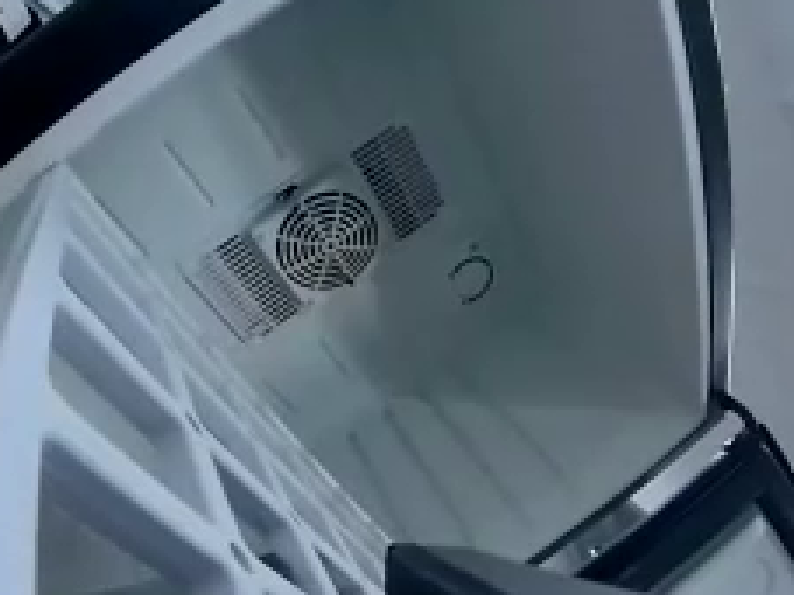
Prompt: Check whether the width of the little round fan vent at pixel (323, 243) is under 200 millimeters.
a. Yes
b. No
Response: a

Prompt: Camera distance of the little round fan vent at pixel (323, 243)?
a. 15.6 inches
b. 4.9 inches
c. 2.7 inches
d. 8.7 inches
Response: a

